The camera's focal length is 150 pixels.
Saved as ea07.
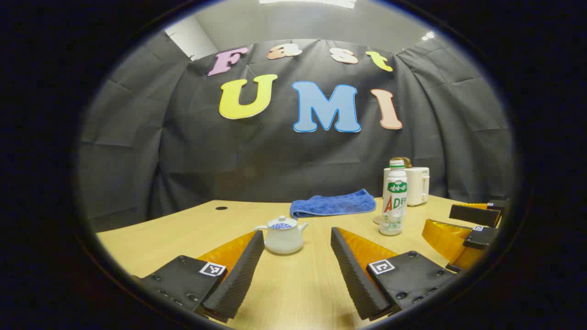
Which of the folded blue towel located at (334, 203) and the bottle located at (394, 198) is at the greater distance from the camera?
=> Farther: the folded blue towel
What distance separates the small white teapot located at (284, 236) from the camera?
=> 26.4 centimetres or so.
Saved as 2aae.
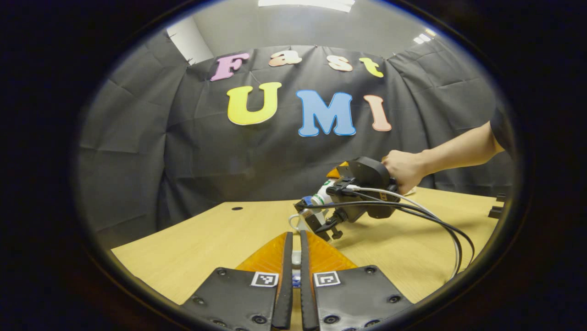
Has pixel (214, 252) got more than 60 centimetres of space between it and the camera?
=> No.
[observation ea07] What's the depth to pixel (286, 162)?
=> It's 70.1 centimetres away.
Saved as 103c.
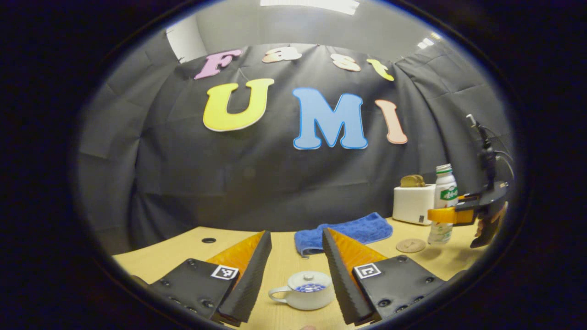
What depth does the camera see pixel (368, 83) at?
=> Maybe 64.9 centimetres.
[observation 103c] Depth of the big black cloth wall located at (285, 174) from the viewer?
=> Its depth is about 57.1 centimetres.
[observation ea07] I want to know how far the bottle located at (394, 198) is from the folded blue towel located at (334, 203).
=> About 29.5 centimetres apart.
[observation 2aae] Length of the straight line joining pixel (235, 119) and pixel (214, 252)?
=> They're about 74.1 centimetres apart.
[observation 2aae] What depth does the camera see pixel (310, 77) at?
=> Around 77.6 centimetres.
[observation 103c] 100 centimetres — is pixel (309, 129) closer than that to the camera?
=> Yes.
